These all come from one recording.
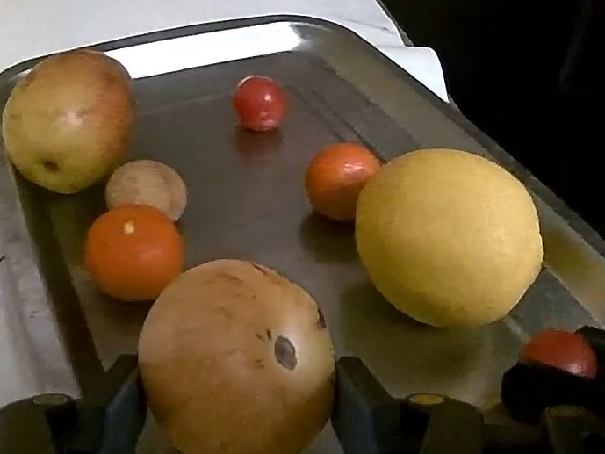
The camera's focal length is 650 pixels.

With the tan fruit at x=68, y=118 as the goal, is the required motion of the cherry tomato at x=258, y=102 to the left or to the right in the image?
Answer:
left
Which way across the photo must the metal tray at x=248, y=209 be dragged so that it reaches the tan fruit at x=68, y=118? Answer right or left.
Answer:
left
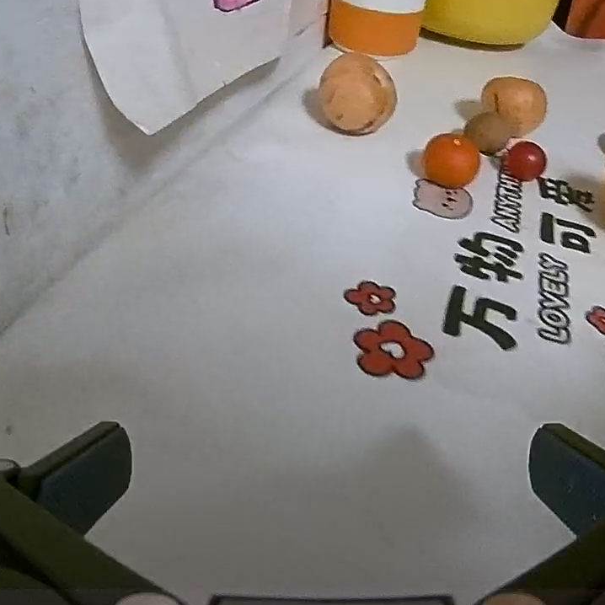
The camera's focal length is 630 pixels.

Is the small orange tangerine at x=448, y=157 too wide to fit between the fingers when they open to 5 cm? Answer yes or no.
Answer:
no
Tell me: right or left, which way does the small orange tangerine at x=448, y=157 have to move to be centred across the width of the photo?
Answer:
left
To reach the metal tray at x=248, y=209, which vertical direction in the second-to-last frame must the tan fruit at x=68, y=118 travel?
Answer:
down
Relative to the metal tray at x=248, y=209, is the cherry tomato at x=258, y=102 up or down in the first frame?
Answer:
up
